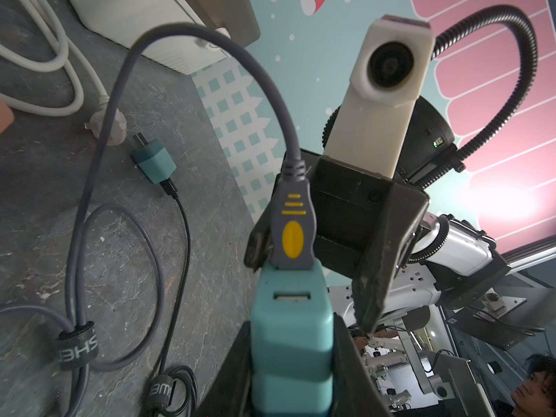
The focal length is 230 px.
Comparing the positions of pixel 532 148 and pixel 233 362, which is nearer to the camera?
pixel 233 362

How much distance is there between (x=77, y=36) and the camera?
0.965ft

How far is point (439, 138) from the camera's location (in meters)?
0.19

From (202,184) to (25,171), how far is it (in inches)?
11.26

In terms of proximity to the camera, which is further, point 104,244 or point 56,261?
point 104,244

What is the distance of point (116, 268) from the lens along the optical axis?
0.23 m

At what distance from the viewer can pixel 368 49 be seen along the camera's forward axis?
0.385 ft

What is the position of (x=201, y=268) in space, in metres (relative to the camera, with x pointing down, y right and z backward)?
(0.086, -0.116, -0.365)

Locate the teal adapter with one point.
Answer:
(292, 346)

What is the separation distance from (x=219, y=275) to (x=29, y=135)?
28.6 cm

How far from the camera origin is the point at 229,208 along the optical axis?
0.56 meters

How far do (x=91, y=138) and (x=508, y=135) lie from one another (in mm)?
918

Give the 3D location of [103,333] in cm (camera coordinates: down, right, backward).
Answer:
(9.6, -14.4, -20.2)

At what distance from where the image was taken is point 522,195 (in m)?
0.64

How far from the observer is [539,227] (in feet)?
2.12

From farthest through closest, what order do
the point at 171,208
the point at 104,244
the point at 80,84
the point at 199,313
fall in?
the point at 171,208 > the point at 199,313 > the point at 80,84 > the point at 104,244

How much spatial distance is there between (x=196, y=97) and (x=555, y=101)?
95.9 cm

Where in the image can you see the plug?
(292,231)

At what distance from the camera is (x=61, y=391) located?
6.47 inches
